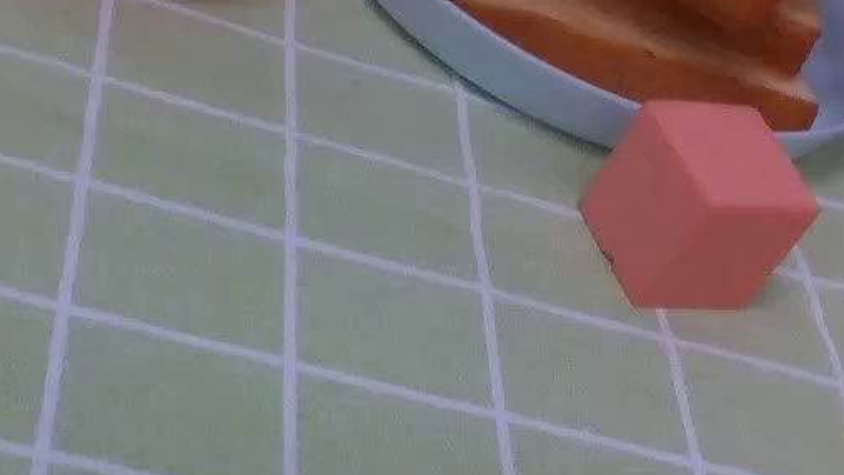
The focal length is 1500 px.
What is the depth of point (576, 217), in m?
0.37
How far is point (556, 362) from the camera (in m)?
0.33
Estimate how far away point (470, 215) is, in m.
0.36
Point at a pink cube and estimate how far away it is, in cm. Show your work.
Position in the image: (696, 200)
Edge pixels: (628, 296), (761, 118)
Span in the image = √((761 − 628)² + (296 − 118)²) = 222 px
Actual span ≈ 5.2 cm
Distance = focal length × actual span / span in the image = 1500 × 5.2 / 222 = 35.1 cm
